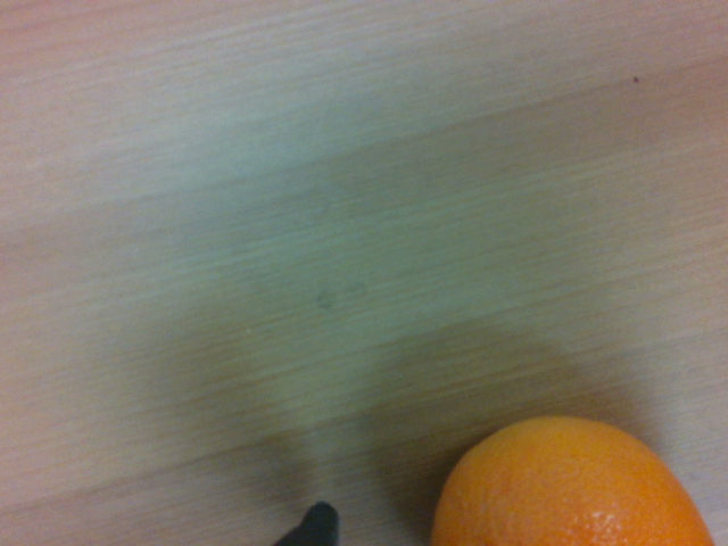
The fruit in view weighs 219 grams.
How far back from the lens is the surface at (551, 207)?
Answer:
Around 132 mm.
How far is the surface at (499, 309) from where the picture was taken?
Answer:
Around 133 mm.
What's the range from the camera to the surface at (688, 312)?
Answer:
Around 136 mm.
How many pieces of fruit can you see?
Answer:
Just one.
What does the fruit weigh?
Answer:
The fruit weighs 219 grams.
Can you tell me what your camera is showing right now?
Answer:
An orange fruit sits at the lower right of a light wood-grain surface, with a small dark tip poking in at the bottom edge.
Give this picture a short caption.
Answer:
Orange on a pale wooden surface
